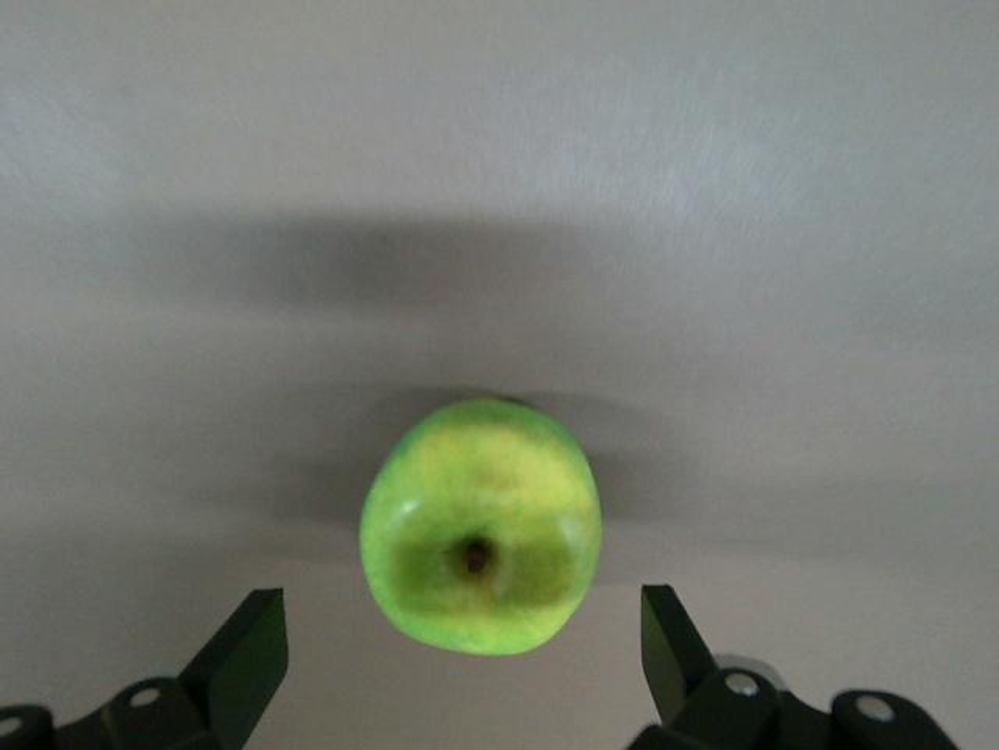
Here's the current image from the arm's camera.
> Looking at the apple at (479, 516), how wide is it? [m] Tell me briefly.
The width of the apple at (479, 516) is 0.077 m.
